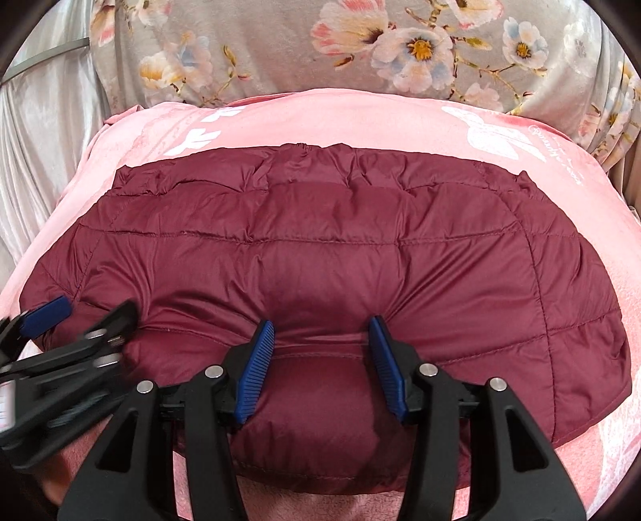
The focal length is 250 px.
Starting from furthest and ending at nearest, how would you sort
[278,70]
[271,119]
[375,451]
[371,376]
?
[278,70] > [271,119] > [371,376] > [375,451]

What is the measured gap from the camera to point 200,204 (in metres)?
0.158

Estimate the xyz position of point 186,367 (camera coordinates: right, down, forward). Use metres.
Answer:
(-0.065, 0.052, 0.099)

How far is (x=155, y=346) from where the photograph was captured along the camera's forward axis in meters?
0.105

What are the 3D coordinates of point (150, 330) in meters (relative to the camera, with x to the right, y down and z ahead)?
(-0.099, 0.041, 0.115)

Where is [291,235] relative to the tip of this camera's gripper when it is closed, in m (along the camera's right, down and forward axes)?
(-0.017, -0.050, 0.003)

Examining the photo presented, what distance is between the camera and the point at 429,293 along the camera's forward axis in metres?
0.113

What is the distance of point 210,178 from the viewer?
0.182 metres

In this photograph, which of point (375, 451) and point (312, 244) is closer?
point (375, 451)

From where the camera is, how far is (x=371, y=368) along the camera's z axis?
0.100 m

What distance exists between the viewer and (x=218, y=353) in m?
0.108

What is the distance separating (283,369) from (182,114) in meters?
0.650

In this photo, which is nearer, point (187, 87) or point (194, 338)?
point (194, 338)

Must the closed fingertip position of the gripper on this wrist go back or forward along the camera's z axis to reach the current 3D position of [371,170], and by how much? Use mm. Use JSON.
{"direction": "forward", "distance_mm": 50}

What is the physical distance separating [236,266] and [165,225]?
0.070m

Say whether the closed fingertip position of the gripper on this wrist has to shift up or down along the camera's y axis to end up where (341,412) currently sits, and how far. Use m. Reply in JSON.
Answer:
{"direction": "down", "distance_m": 0.024}

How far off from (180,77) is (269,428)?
805mm

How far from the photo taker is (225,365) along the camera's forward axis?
7.9 centimetres

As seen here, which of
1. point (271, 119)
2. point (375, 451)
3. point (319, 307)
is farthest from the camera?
point (271, 119)

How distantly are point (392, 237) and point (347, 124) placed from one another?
331mm

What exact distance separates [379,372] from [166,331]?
11.4 cm

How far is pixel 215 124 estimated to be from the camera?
1.476ft

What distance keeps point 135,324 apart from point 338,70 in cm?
63.6

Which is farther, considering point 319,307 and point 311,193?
point 311,193

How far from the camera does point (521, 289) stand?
105 millimetres

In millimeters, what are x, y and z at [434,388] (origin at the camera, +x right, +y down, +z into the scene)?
(35, 40, 63)

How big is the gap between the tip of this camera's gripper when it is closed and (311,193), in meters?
0.085
